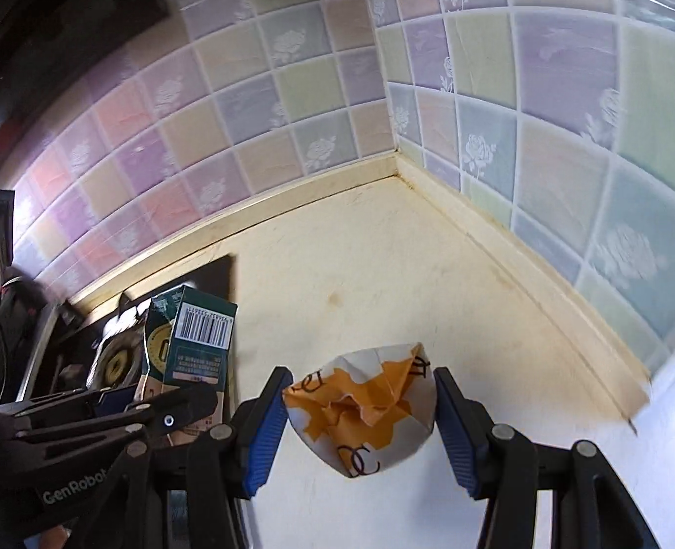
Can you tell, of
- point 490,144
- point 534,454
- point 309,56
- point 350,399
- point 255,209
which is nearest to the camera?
point 534,454

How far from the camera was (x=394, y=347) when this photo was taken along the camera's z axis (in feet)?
0.37

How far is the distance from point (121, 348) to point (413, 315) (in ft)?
1.24

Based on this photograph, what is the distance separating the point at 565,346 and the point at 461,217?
0.691 feet

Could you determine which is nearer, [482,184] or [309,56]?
[482,184]

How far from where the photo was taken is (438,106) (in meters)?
0.32

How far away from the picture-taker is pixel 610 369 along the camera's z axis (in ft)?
0.54

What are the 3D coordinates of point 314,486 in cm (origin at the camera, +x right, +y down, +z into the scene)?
(-2.2, 16.9, 19.9)

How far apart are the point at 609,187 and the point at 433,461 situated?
0.24m

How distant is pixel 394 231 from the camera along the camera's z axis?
406mm

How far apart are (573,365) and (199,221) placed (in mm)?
584

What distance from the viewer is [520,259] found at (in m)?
0.27

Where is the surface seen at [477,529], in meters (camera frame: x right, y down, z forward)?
(0.097, 0.181, 0.139)

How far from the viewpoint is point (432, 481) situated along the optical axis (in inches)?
7.03

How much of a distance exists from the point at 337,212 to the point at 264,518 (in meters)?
0.43

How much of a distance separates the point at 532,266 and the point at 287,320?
0.27 metres

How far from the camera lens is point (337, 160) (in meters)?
0.50

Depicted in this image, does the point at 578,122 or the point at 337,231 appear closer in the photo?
the point at 578,122

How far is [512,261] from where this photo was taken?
0.28 m

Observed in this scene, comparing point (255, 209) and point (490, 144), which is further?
point (255, 209)

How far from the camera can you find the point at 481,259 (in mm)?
327

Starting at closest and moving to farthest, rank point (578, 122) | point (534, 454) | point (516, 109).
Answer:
point (534, 454) < point (578, 122) < point (516, 109)

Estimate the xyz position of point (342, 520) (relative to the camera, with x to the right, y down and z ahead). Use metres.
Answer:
(0.000, 0.185, 0.173)
